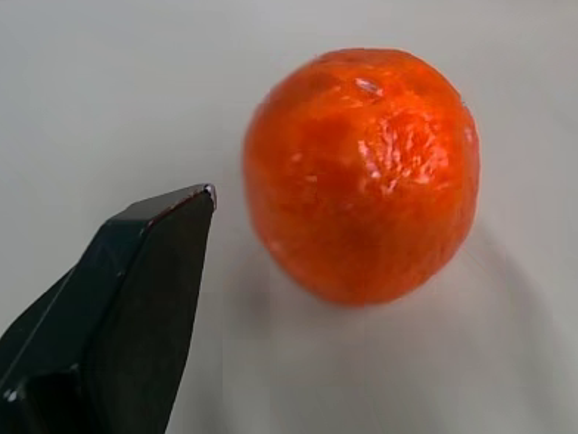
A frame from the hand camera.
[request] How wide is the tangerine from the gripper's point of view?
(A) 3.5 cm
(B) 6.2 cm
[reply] (B) 6.2 cm
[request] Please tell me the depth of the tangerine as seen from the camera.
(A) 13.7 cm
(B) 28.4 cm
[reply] (A) 13.7 cm
